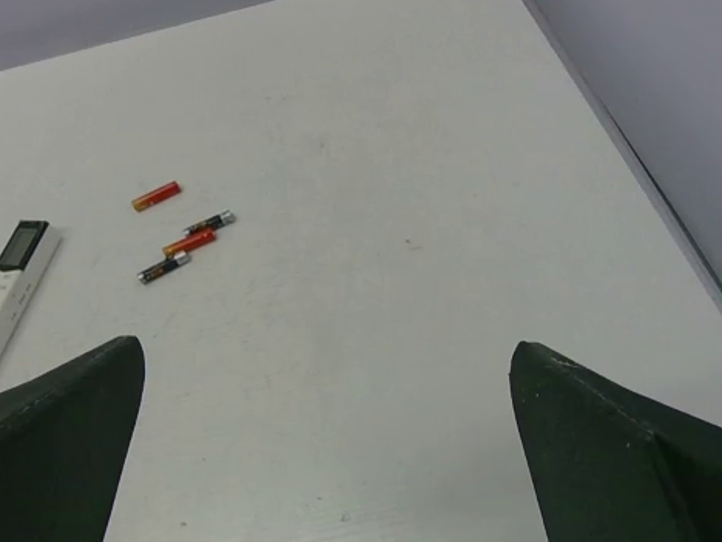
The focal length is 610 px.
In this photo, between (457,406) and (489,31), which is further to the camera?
(489,31)

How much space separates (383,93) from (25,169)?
0.353 meters

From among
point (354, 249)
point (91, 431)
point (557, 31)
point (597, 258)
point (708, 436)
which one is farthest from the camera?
point (557, 31)

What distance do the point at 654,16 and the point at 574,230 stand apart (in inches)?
6.76

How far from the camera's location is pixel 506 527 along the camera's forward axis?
0.351 meters

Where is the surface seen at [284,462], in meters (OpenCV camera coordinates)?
(-0.049, 0.123, 0.387)

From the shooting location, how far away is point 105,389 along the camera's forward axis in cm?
12.2

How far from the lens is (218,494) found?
38.0 centimetres

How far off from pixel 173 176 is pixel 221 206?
65 mm

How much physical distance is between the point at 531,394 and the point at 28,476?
0.098 meters

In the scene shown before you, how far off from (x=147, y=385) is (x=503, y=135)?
1.148ft

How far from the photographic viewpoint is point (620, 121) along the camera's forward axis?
1.784 ft

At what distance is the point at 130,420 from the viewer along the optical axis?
0.450 feet

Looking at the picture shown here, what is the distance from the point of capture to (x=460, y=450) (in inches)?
14.88

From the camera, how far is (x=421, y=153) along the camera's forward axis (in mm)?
521

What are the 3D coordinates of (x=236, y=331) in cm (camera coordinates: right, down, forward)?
(-9.2, 4.4, 44.6)

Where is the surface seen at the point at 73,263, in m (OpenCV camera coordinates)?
(-0.243, -0.007, 0.502)

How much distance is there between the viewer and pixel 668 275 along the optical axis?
428mm

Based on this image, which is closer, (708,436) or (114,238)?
(708,436)

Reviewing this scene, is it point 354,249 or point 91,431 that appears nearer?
point 91,431

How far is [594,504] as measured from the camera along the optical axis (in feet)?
0.336

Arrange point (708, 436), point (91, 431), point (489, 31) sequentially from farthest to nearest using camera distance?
point (489, 31) → point (91, 431) → point (708, 436)

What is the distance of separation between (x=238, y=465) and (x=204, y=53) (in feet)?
1.460
